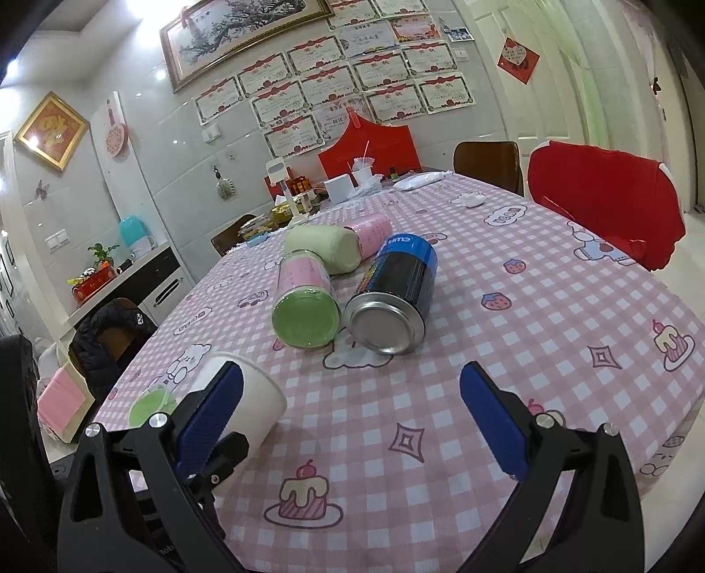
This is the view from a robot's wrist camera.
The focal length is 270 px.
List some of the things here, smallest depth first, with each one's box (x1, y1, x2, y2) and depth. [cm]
1. white paper cup: [189, 351, 287, 496], 15.9 cm
2. black and blue can: [343, 233, 438, 354], 19.0 cm
3. green plastic cup: [129, 387, 177, 427], 22.4 cm
4. pink can: [272, 250, 341, 349], 24.8 cm
5. light green bottle: [283, 224, 361, 275], 35.7 cm
6. pink can: [345, 214, 393, 260], 39.1 cm
7. brown chair: [453, 141, 524, 196], 67.0 cm
8. white plastic cup: [352, 167, 372, 186], 91.2 cm
9. white plastic cup: [324, 173, 354, 204], 92.7 cm
10. brown chair: [211, 214, 256, 257], 96.9 cm

